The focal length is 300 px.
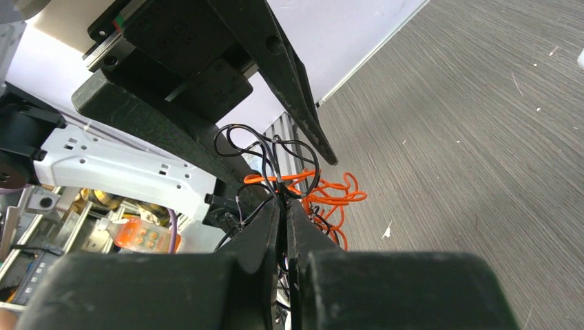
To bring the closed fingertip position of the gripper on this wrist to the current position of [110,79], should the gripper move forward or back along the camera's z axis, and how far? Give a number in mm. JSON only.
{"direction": "back", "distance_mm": 21}

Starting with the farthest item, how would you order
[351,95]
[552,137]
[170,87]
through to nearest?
1. [351,95]
2. [552,137]
3. [170,87]

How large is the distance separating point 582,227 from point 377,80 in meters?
0.34

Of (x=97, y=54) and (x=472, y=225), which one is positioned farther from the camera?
(x=472, y=225)

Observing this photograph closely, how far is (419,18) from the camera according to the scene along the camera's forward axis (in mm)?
475

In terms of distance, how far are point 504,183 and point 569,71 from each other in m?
0.12

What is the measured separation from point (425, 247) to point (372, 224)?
7.4 centimetres

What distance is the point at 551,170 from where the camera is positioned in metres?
0.25

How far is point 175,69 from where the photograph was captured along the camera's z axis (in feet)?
0.50

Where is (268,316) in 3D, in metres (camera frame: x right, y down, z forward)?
(-0.004, 0.031, 0.061)

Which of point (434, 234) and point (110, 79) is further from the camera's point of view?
point (434, 234)

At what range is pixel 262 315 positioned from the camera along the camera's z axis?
58 millimetres

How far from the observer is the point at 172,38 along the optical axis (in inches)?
5.48

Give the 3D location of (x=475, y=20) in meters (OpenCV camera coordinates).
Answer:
(0.245, -0.195, 0.385)

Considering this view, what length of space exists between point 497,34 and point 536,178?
0.20 meters

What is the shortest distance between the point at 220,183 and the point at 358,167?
0.641 feet

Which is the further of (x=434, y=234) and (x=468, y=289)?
(x=434, y=234)

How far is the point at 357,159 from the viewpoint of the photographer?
43.9cm

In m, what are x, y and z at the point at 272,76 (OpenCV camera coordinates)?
(-0.008, -0.047, 0.150)

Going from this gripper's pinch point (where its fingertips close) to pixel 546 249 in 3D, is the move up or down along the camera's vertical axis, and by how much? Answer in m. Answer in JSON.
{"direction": "down", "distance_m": 0.045}

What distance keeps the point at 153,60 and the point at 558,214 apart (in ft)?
1.00

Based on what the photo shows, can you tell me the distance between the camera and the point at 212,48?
15.6 centimetres

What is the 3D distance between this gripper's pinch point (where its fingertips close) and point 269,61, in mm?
71

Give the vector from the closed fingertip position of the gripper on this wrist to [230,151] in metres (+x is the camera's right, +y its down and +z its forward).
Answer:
(-0.034, -0.029, 0.041)

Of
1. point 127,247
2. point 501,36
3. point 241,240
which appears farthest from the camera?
point 127,247

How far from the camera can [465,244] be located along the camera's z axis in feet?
0.90

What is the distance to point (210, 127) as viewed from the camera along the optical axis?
18.8cm
